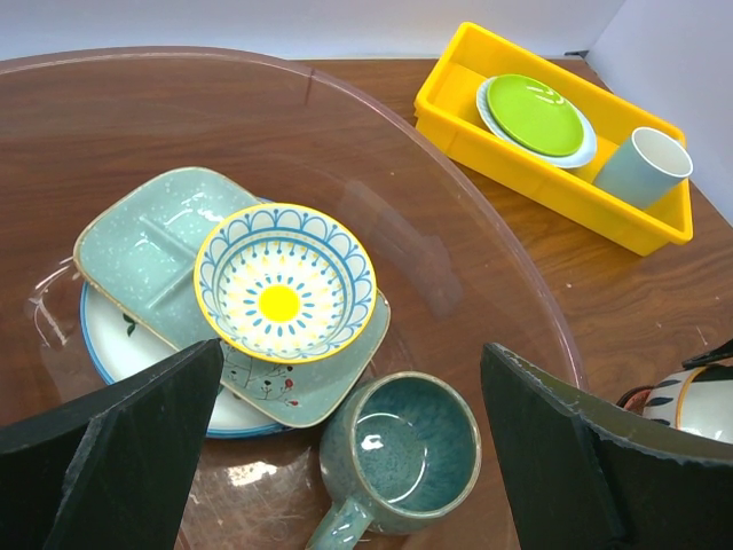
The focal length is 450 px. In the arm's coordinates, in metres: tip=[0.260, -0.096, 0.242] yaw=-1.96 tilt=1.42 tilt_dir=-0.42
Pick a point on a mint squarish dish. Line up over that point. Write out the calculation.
Mint squarish dish: pixel (149, 241)
Where the gripper would land: (286, 473)
Offset right in the picture ≈ -0.122 m
Offset up in the picture ≈ 0.145 m
Picture right, in the arm's axes = (cos(yaw), sin(yaw)) = (cos(-1.96), sin(-1.96)) = (-0.379, -0.925)
Picture up, in the arm's axes = (-sin(yaw), cos(yaw)) = (0.925, -0.379)
Move = offset right × picture right + offset up × picture up = -0.122 × (-0.379, -0.925) + 0.145 × (0.925, -0.379) = (0.180, 0.058) m
Goal = tip + move = (0.260, -0.096) + (0.180, 0.058) = (0.440, -0.038) m
Distance to move = √(0.180² + 0.058²) = 0.189 m
Lined up already (within 0.02 m)? 0.189 ≥ 0.02, so no
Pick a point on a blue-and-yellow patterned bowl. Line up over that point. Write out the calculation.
Blue-and-yellow patterned bowl: pixel (283, 281)
Where the gripper would land: (286, 473)
Offset right in the picture ≈ -0.021 m
Offset up in the picture ≈ 0.127 m
Picture right, in the arm's axes = (cos(yaw), sin(yaw)) = (cos(-1.96), sin(-1.96)) = (-0.379, -0.925)
Picture up, in the arm's axes = (-sin(yaw), cos(yaw)) = (0.925, -0.379)
Move = offset right × picture right + offset up × picture up = -0.021 × (-0.379, -0.925) + 0.127 × (0.925, -0.379) = (0.125, -0.029) m
Goal = tip + move = (0.260, -0.096) + (0.125, -0.029) = (0.385, -0.125) m
Distance to move = √(0.125² + (-0.029)²) = 0.128 m
Lined up already (within 0.02 m)? 0.128 ≥ 0.02, so no
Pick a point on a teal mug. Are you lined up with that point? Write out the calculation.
Teal mug: pixel (401, 447)
Where the gripper would land: (286, 473)
Offset right in the picture ≈ 0.087 m
Offset up in the picture ≈ 0.020 m
Picture right, in the arm's axes = (cos(yaw), sin(yaw)) = (cos(-1.96), sin(-1.96)) = (-0.379, -0.925)
Picture up, in the arm's axes = (-sin(yaw), cos(yaw)) = (0.925, -0.379)
Move = offset right × picture right + offset up × picture up = 0.087 × (-0.379, -0.925) + 0.020 × (0.925, -0.379) = (-0.014, -0.088) m
Goal = tip + move = (0.260, -0.096) + (-0.014, -0.088) = (0.246, -0.184) m
Distance to move = √((-0.014)² + (-0.088)²) = 0.089 m
Lined up (within 0.02 m)? 0.089 ≥ 0.02, so no
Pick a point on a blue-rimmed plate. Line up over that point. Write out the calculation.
Blue-rimmed plate: pixel (109, 344)
Where the gripper would land: (286, 473)
Offset right in the picture ≈ -0.128 m
Offset up in the picture ≈ 0.063 m
Picture right, in the arm's axes = (cos(yaw), sin(yaw)) = (cos(-1.96), sin(-1.96)) = (-0.379, -0.925)
Picture up, in the arm's axes = (-sin(yaw), cos(yaw)) = (0.925, -0.379)
Move = offset right × picture right + offset up × picture up = -0.128 × (-0.379, -0.925) + 0.063 × (0.925, -0.379) = (0.107, 0.095) m
Goal = tip + move = (0.260, -0.096) + (0.107, 0.095) = (0.367, -0.001) m
Distance to move = √(0.107² + 0.095²) = 0.143 m
Lined up already (within 0.02 m)? 0.143 ≥ 0.02, so no
